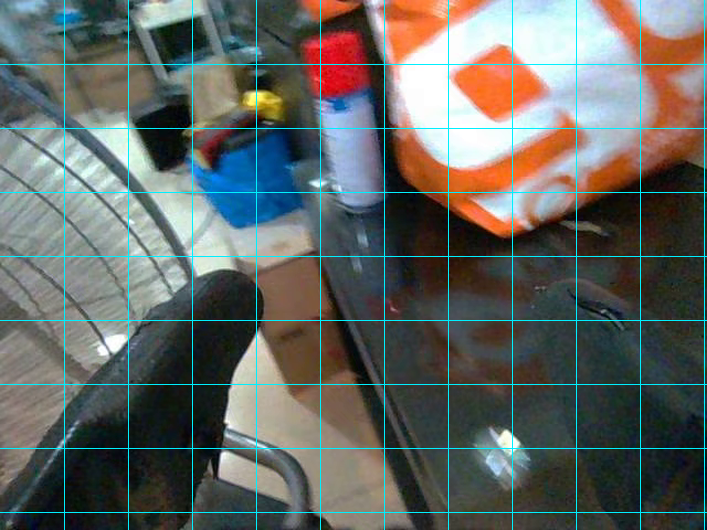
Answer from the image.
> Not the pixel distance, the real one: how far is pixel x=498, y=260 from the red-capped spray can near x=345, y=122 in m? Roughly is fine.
0.22 m
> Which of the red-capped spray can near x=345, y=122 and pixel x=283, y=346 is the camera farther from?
pixel x=283, y=346
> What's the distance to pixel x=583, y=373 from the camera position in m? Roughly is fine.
0.08 m
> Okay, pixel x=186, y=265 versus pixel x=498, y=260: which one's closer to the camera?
pixel x=186, y=265
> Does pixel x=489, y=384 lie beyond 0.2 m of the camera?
yes
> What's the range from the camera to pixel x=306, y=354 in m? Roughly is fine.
1.00 m
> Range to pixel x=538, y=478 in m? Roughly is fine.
0.28 m
